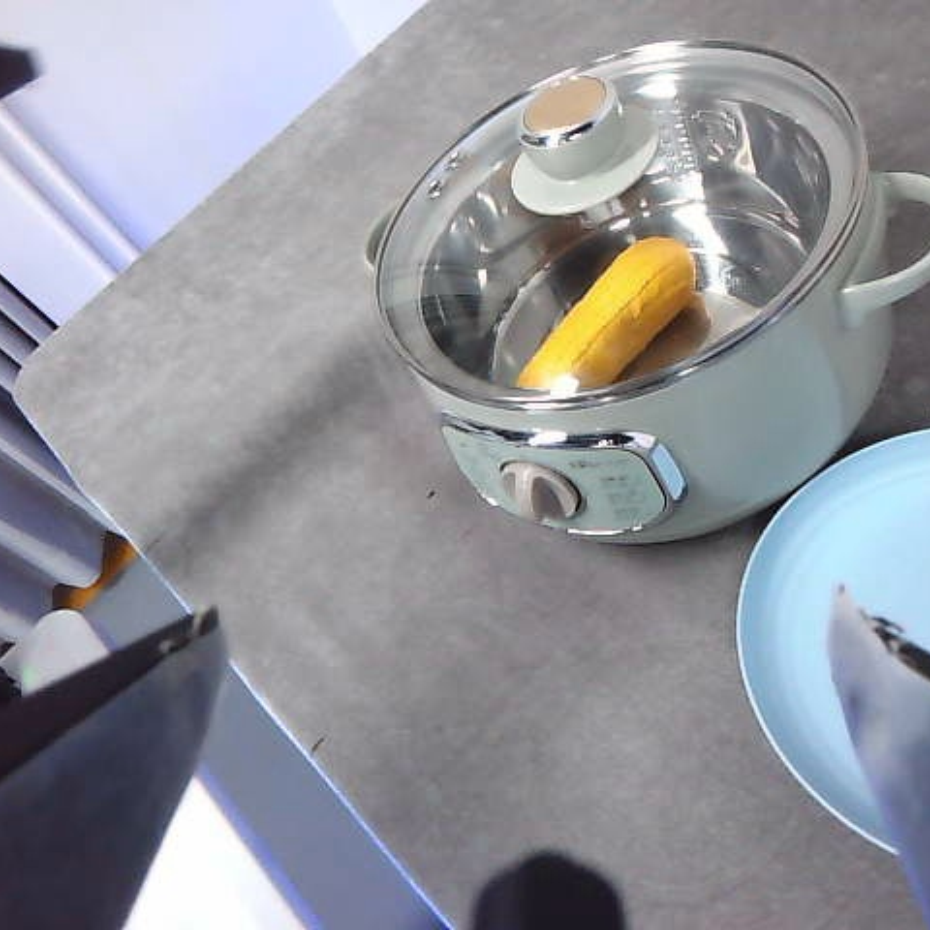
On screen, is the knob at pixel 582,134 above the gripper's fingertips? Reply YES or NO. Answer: YES.
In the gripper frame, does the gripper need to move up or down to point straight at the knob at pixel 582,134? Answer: Up.
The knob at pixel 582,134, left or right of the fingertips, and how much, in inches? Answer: 0.8 inches right.
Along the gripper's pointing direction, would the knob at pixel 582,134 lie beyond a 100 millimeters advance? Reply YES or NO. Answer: YES.
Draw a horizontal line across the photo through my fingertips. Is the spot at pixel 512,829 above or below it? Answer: Below.
